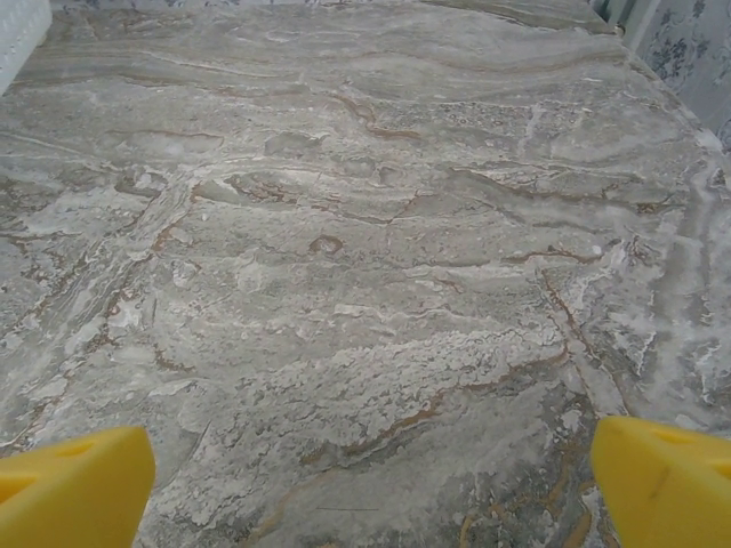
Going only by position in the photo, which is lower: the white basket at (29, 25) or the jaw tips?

The jaw tips are lower in the photo.

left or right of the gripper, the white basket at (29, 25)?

Left, no doubt.

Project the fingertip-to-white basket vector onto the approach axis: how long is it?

I'd say 25.6cm.

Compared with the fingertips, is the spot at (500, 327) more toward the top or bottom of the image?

The spot at (500, 327) is closer to the top edge than the fingertips.

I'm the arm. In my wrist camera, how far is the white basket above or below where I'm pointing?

The white basket is 9.5cm up.

